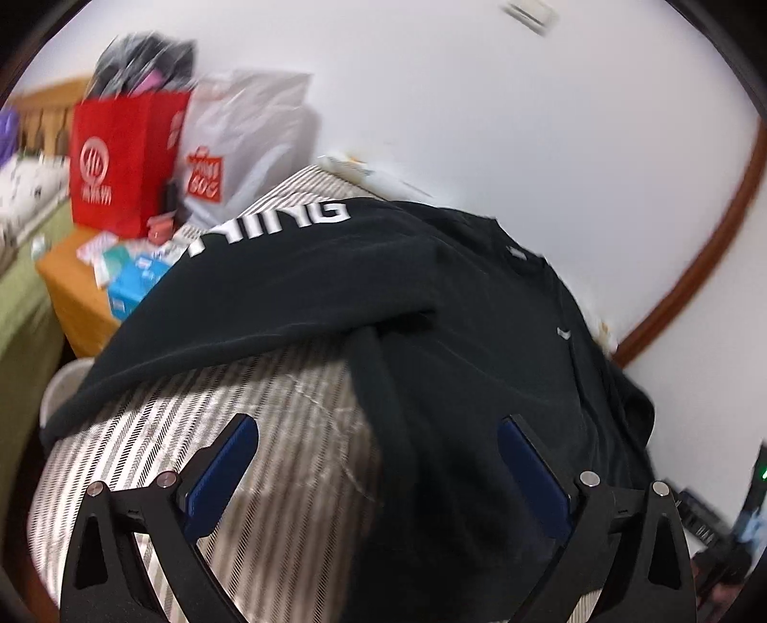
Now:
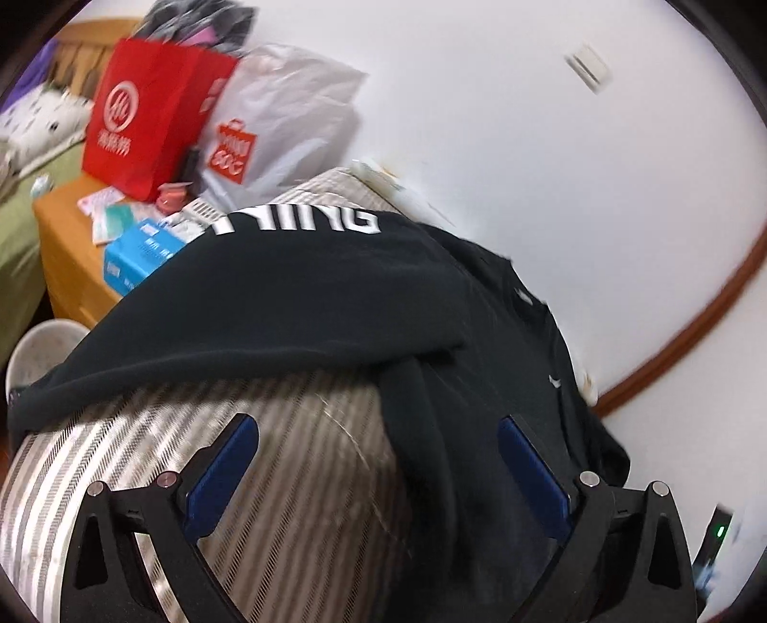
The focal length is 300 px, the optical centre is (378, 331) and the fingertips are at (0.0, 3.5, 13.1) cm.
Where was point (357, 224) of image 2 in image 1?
[325, 216]
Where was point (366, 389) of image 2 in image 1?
[336, 363]
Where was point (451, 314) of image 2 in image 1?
[417, 282]
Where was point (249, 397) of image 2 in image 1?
[226, 383]
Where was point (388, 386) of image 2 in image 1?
[355, 357]
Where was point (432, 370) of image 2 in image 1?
[404, 337]
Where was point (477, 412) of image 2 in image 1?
[465, 375]
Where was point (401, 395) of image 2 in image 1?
[366, 364]
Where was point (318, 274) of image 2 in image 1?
[284, 270]
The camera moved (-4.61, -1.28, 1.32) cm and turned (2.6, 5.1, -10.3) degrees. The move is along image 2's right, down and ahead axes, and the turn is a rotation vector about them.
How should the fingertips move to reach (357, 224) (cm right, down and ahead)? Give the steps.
In image 1: (325, 216)
Lens distortion: small
Without the rotation = (325, 216) rotated by (-2.6, -5.1, 10.3) degrees = (319, 220)
Parallax in x = 319 - 357 = -38 px
Pixels from centre = 319 - 378 = -59 px
Depth = (focal length * move right - pixels from centre * move ahead) / parallax = (300 * (-4.61) - (-59) * 1.32) / (-38) = (-1383 - (-77.88)) / (-38) = -1305.12 / (-38) = 34.3 cm
Right of the camera: about -2.5 cm
Down from the camera: about -12.9 cm
Offset = (right, down, depth) - fingertips = (-2.5, -12.9, 34.3) - (0.0, 3.5, 13.1) = (-2.5, -16.4, 21.2) cm
Is that point where the fingertips would close? no
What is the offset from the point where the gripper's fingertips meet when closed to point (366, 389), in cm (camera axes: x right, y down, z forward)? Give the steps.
In image 1: (336, 363)
Lens distortion: small
Without the rotation = (336, 363) rotated by (-2.6, -5.1, 10.3) degrees = (302, 367)
Parallax in x = 302 - 366 = -64 px
Pixels from centre = 302 - 378 = -76 px
Depth = (focal length * move right - pixels from centre * move ahead) / parallax = (300 * (-4.61) - (-76) * 1.32) / (-64) = (-1383 - (-100.32)) / (-64) = -1282.68 / (-64) = 20.0 cm
Right of the camera = (x - centre x) * depth / focal length = (366 - 378) * 20.0 / 300 = -0.8 cm
Down from the camera = (y - centre y) * depth / focal length = (389 - 331) * 20.0 / 300 = 3.9 cm
Offset = (right, down, depth) - fingertips = (-0.8, 3.9, 20.0) - (0.0, 3.5, 13.1) = (-0.8, 0.4, 6.9) cm
Is that point where the fingertips would close? no
